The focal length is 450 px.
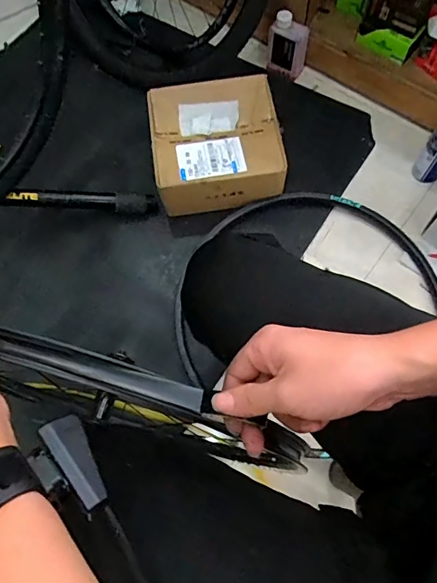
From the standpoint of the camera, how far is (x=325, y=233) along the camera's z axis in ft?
3.389

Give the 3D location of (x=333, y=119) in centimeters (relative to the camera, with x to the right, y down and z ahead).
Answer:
(30.1, -44.9, 117.5)

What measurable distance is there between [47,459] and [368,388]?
0.218 meters

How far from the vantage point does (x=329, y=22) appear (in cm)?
113.3

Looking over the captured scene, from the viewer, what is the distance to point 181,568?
0.353 m

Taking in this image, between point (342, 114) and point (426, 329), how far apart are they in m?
1.033

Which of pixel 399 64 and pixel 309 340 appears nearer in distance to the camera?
pixel 309 340

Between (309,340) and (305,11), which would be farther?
(305,11)

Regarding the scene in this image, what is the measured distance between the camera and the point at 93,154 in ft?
3.346

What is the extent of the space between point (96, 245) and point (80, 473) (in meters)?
0.752

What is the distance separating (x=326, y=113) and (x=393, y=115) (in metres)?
0.167

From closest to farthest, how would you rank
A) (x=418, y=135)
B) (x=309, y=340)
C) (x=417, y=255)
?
(x=309, y=340) < (x=417, y=255) < (x=418, y=135)

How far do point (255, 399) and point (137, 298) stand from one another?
2.352 feet

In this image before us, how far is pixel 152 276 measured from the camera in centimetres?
99.4

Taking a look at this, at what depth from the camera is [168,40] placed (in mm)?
1208

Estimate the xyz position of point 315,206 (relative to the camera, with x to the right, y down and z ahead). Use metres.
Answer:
(0.222, -0.195, 1.032)

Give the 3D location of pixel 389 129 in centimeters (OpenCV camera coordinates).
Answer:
(44.4, -42.2, 117.0)

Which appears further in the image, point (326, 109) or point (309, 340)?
point (326, 109)

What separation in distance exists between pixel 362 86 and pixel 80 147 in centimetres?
70.3

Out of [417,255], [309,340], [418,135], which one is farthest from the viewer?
[418,135]

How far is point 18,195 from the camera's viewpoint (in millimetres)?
961

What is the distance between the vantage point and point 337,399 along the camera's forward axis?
278 millimetres

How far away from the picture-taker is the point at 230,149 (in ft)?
3.199
